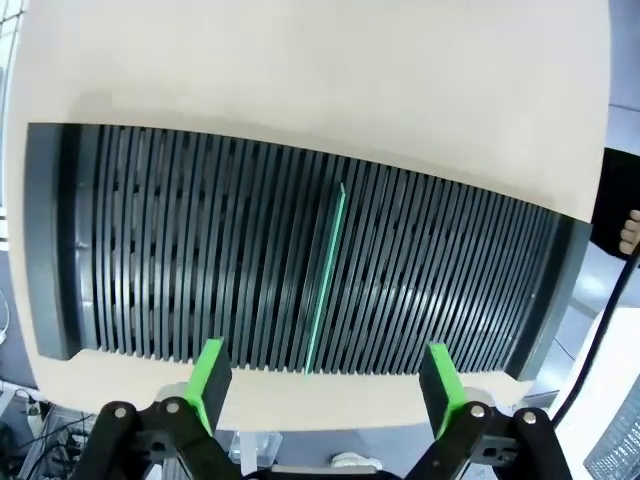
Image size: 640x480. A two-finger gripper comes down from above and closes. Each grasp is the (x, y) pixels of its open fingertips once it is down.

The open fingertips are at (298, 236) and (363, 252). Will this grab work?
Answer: Yes

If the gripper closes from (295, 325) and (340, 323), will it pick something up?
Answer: No

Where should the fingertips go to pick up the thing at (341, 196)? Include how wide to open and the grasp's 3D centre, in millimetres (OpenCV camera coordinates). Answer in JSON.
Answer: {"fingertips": [[301, 253], [357, 253]], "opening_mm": 42, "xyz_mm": [7, 3, 259]}

